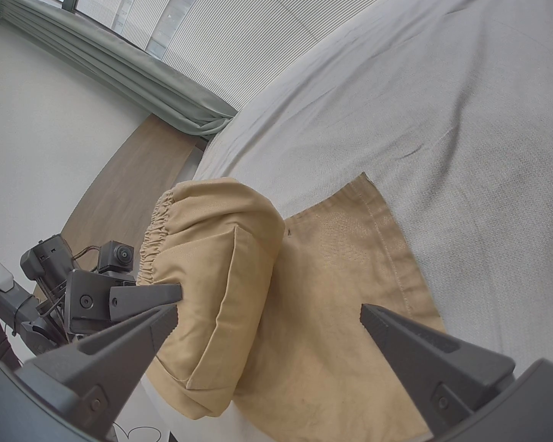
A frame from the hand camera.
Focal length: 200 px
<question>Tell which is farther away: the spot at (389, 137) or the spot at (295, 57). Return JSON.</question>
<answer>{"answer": "spot at (295, 57)"}</answer>
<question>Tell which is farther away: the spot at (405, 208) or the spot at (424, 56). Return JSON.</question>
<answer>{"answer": "spot at (424, 56)"}</answer>
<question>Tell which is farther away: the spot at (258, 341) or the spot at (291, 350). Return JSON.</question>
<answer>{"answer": "spot at (258, 341)"}</answer>
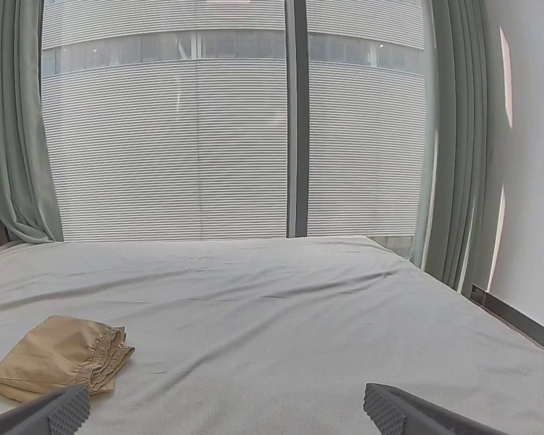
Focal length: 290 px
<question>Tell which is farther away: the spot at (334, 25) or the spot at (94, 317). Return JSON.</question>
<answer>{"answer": "spot at (334, 25)"}</answer>
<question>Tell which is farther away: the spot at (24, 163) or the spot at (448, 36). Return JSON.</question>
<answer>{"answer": "spot at (448, 36)"}</answer>
